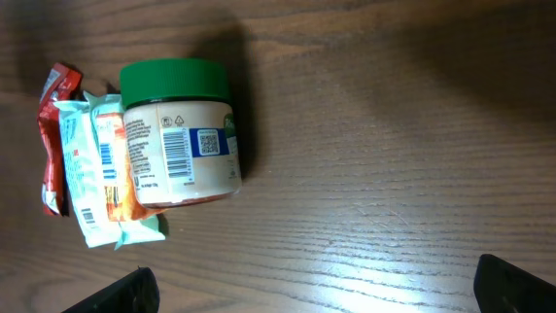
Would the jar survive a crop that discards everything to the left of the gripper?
no
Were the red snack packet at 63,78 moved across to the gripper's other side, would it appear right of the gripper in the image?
yes
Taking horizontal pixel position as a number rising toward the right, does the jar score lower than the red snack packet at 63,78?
no
